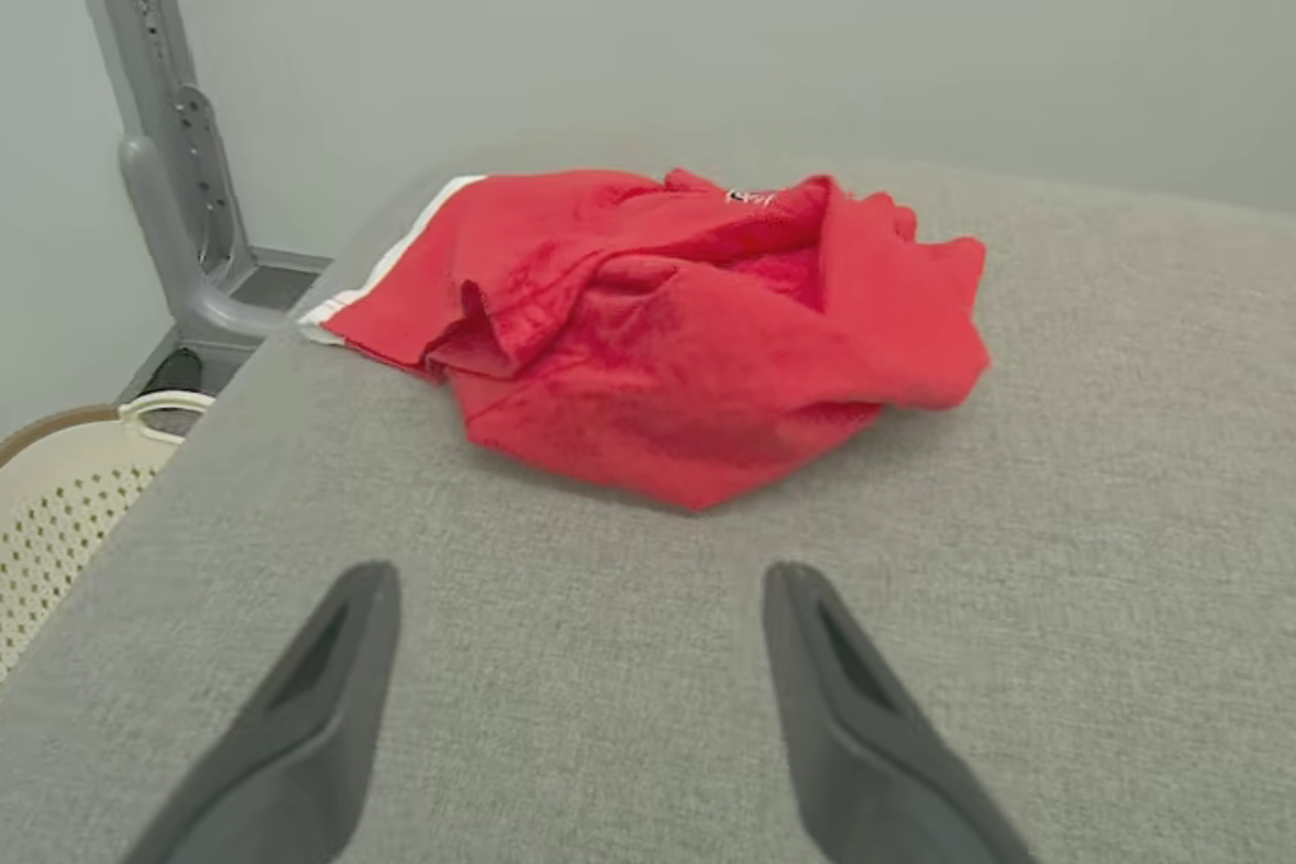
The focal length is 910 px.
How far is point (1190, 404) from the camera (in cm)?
30.5
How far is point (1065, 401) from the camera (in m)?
0.306
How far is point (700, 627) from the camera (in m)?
0.251
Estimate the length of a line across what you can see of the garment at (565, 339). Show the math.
Physical size ≈ 22.8 cm
Edge pixels: (335, 339), (980, 339)
Size in pixels = 980 - 335 = 645 px
